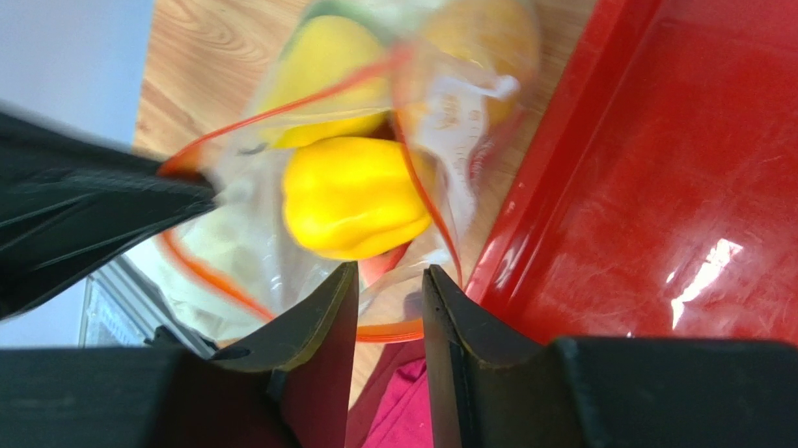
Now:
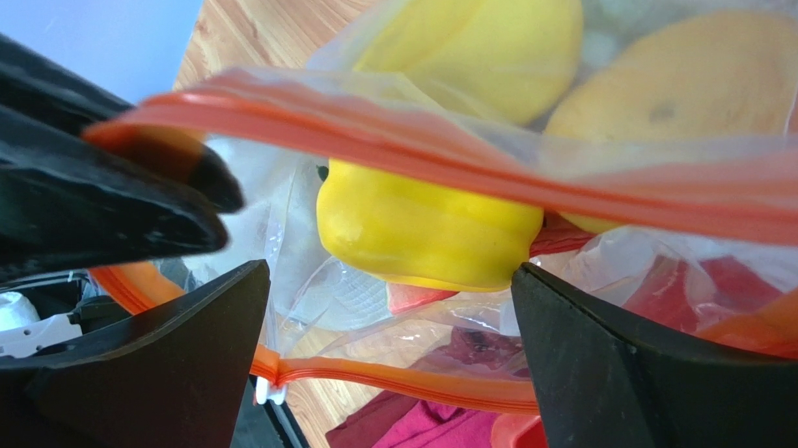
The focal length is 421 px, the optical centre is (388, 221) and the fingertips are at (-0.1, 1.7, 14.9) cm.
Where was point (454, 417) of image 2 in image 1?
[422, 373]
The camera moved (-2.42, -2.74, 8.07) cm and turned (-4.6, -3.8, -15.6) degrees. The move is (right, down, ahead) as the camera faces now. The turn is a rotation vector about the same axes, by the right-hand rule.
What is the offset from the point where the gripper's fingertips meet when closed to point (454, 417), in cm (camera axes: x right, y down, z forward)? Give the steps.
Same point in image 1: (422, 373)
Lens distortion: small
With the camera's turn undone = (422, 373) rotated by (4.6, 3.8, 15.6) degrees = (412, 344)
Disparity in y = 344 - 417 = -73 px
Pixels from centre = 344 - 221 = 123 px
Depth = (focal length × move down - pixels from centre × move ahead) / disparity = (421 × (-2.74) - 123 × 8.07) / (-73) = (-1153.54 - 992.61) / (-73) = -2146.15 / (-73) = 29.4 cm
Right of the camera = (x - centre x) × depth / focal length = (454 - 388) × 29.4 / 421 = 4.6 cm
Down from the camera = (y - centre y) × depth / focal length = (417 - 221) × 29.4 / 421 = 13.7 cm
Offset = (right, down, depth) - fingertips = (4.6, 13.7, 29.4) - (-0.1, 1.7, 14.9) = (4.7, 12.0, 14.5) cm
Would the fingertips close on that exact spot? no
